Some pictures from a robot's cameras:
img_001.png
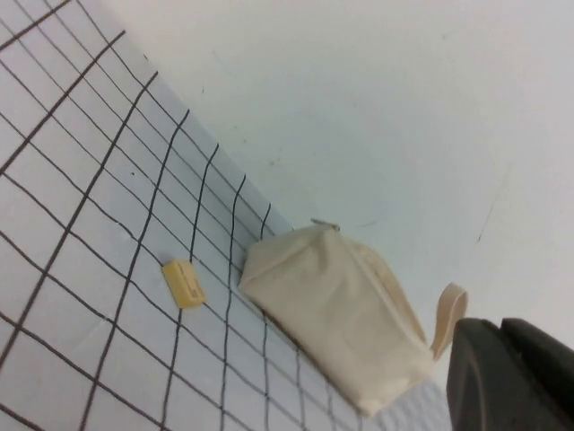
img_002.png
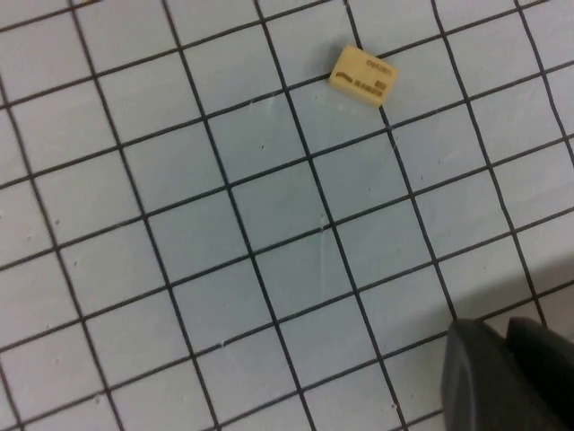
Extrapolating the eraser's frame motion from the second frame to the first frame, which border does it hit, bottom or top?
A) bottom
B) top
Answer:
A
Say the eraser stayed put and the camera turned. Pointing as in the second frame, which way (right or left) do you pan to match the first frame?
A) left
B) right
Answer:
B
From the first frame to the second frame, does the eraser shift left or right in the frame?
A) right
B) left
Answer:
A
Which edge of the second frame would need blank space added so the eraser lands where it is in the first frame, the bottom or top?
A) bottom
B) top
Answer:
B
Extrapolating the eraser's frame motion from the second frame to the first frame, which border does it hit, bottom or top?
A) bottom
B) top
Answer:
A
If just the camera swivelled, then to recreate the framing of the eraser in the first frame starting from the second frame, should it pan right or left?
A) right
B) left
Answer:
A
